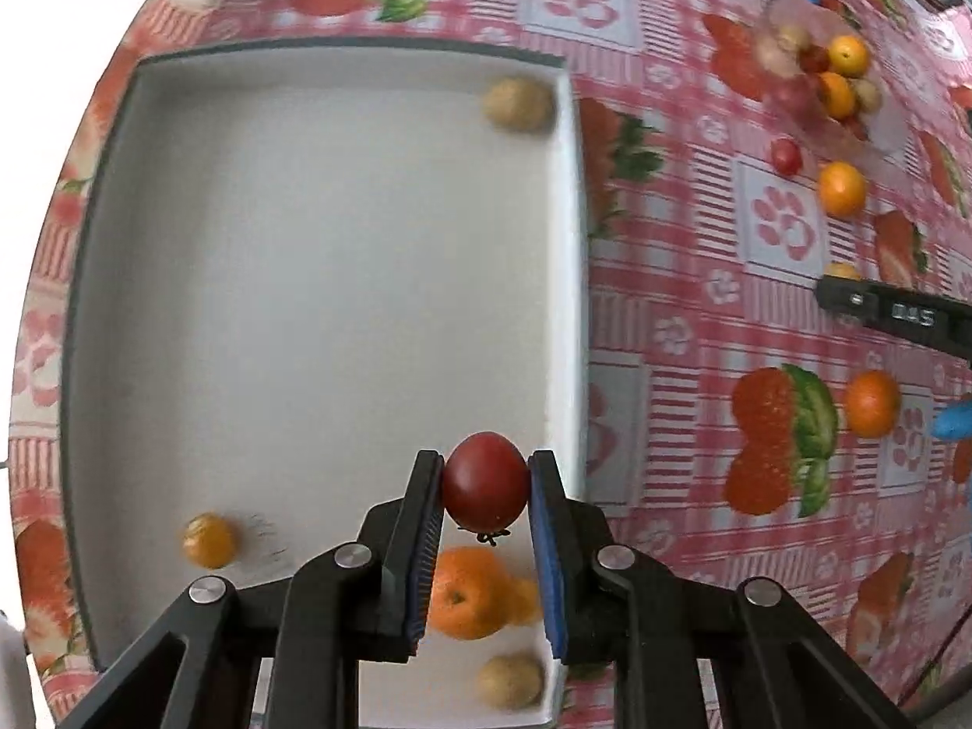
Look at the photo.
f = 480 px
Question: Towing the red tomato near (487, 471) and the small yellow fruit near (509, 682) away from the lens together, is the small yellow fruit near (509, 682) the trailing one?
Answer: no

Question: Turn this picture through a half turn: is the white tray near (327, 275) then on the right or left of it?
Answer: right

